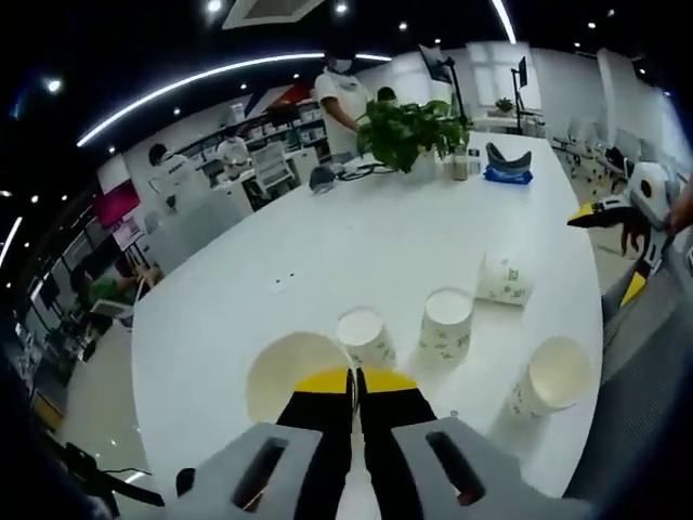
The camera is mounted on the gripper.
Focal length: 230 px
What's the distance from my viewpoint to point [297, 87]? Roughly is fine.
The camera sees point [297, 87] at a depth of 4.83m.
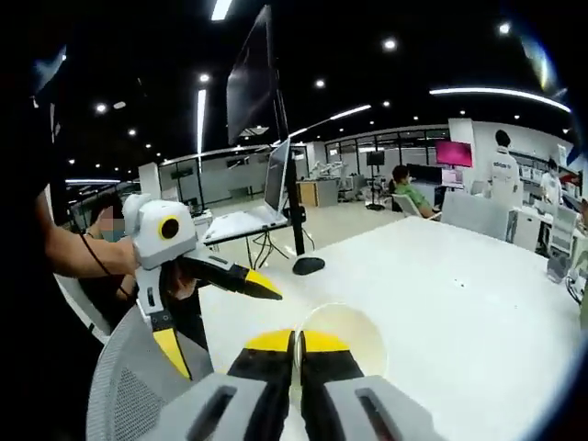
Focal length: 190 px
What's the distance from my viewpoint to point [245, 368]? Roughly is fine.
The camera sees point [245, 368] at a depth of 0.06m.
